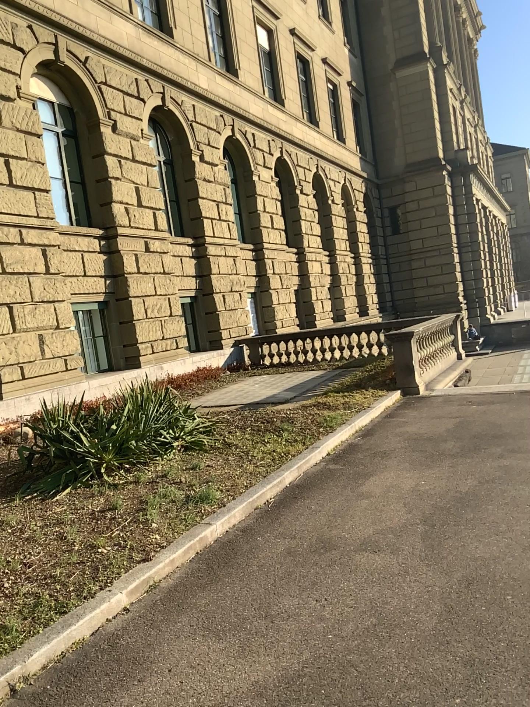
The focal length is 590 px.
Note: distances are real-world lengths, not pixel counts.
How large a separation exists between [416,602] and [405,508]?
140 centimetres

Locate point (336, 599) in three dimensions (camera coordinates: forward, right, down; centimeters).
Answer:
(315, 39, 136)

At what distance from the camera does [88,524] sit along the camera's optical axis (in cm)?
440

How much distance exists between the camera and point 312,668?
256 cm

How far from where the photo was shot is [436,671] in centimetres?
245

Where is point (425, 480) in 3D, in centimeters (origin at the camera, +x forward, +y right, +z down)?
(491, 135, 113)

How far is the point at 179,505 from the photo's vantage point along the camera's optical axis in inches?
185

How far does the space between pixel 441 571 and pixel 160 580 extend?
66.2 inches

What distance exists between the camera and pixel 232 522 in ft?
14.7

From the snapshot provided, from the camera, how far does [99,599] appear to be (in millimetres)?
3369

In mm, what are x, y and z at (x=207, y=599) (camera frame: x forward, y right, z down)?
(3322, -322, 1438)

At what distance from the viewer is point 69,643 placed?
9.73 ft

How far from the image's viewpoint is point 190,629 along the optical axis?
3.01 meters

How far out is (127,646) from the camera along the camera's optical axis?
115 inches
